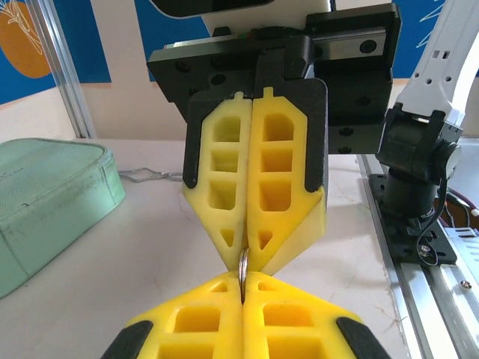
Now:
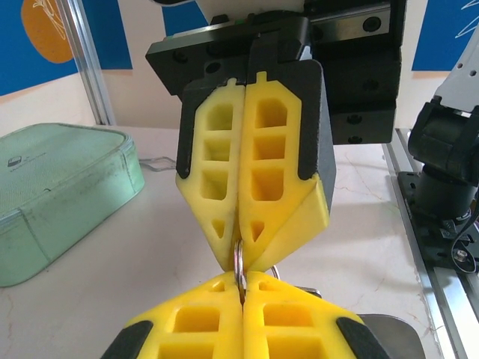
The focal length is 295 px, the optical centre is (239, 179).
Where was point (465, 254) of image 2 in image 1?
[428, 249]
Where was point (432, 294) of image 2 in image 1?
[398, 288]
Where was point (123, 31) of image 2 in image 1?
[100, 45]
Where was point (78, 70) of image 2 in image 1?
[56, 84]
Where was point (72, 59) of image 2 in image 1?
[49, 74]
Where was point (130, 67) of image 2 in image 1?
[109, 81]
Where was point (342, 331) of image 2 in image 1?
on the gripper
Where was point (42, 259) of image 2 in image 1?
[21, 274]
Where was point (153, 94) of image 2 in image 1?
[133, 106]
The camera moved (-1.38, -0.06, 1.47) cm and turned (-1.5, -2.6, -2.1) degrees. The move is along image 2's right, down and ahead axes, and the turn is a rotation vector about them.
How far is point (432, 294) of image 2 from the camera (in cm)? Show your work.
In image 1: (398, 288)
Lens distortion: small
Without the rotation = (398, 288) rotated by (1.5, 2.6, 2.1) degrees = (410, 288)
Disparity in x = 410 - 432 = -22 px
Pixels from centre = 410 - 239 = 171 px
Depth = (focal length * move right - pixels from centre * move ahead) / disparity = (295 * (-1.38) - 171 * 1.47) / (-22) = (-407.1 - 251.37) / (-22) = -658.47 / (-22) = 29.9 cm
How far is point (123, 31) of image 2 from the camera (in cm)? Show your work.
In image 1: (100, 45)
Lens distortion: small
Without the rotation = (100, 45) rotated by (1.5, 2.6, 2.1) degrees = (119, 34)
Disparity in x = 119 - 123 = -4 px, too small to triangulate
Depth by eye: about 71.3 cm
